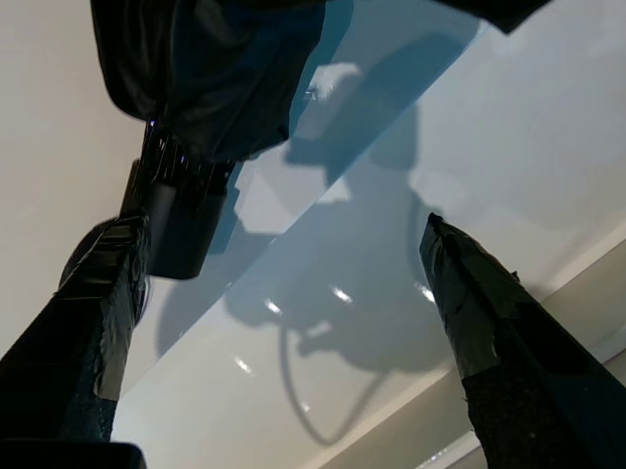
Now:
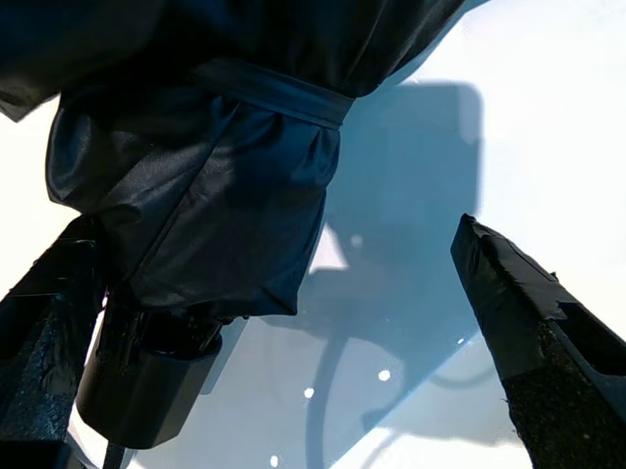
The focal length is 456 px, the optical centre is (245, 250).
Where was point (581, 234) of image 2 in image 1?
[489, 128]
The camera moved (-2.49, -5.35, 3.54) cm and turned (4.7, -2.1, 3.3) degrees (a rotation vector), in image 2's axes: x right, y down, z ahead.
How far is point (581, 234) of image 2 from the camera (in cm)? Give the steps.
Match in image 1: (489, 128)
Lens distortion: small
Corrected for the turn = (489, 128) rotated by (-4.7, 2.1, -3.3) degrees = (499, 151)
Disparity in y = 151 - 234 = -83 px
Pixels from centre = 151 - 250 = -99 px
Depth = (focal length * move down - pixels from centre * move ahead) / disparity = (456 * (-5.35) - (-99) * 3.54) / (-83) = (-2439.6 - (-350.46)) / (-83) = -2089.14 / (-83) = 25.2 cm
